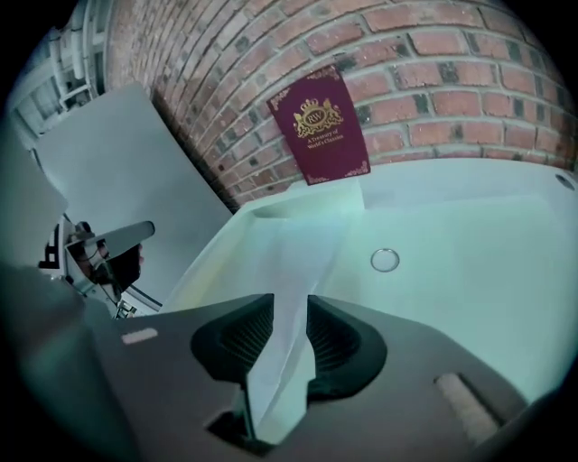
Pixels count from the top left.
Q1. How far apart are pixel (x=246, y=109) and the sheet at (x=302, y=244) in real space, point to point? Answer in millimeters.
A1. 385

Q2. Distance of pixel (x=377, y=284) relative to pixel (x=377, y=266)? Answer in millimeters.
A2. 19

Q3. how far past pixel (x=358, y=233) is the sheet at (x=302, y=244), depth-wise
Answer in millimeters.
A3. 32

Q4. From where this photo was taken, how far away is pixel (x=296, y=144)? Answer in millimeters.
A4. 270

